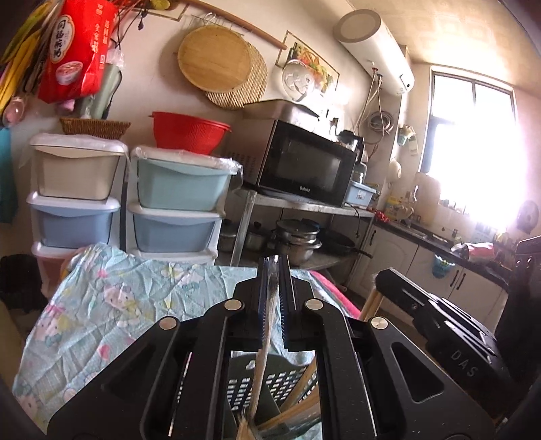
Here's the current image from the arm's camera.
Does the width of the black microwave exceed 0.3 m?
No
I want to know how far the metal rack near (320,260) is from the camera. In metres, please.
1.231 m
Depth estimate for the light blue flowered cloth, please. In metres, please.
0.315 m
